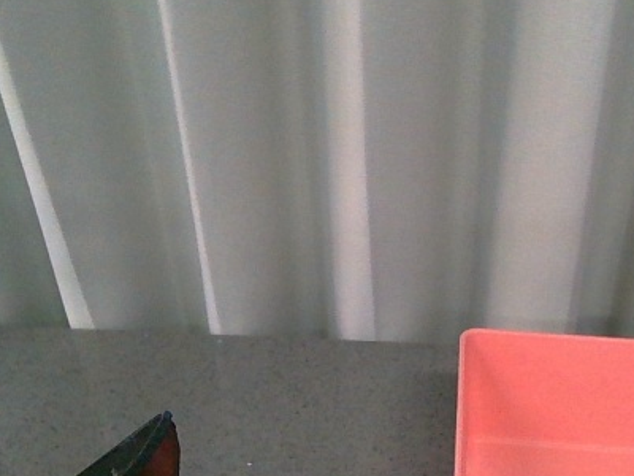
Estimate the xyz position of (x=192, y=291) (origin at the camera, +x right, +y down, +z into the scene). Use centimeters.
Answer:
(-13.4, 5.9, 70.3)

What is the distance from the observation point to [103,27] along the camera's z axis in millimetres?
596

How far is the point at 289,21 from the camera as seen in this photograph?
568 millimetres

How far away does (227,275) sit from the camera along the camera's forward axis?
0.656 metres

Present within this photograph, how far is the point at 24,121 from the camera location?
60.7cm

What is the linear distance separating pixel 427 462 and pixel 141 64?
0.435 m

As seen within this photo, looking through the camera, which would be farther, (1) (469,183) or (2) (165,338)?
(2) (165,338)

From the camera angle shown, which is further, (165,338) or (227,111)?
(165,338)

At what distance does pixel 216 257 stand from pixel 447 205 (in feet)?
0.771

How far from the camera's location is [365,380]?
0.596 m

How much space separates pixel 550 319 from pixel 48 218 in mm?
514

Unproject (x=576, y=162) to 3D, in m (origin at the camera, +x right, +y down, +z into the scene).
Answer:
(0.229, -0.067, 0.544)

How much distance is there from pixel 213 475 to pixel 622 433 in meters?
0.330

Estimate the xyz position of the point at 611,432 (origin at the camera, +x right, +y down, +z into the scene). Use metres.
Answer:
(0.237, 0.156, 0.476)

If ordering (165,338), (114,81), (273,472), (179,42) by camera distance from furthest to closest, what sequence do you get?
(165,338)
(114,81)
(179,42)
(273,472)

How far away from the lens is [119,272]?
2.291 feet

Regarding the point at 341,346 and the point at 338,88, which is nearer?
the point at 338,88

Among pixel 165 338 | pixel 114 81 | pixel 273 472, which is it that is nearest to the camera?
pixel 273 472

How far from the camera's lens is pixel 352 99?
21.75 inches

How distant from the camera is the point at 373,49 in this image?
533 mm

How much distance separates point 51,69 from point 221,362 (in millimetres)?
310

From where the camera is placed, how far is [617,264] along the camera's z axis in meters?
0.621

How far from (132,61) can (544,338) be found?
0.441m
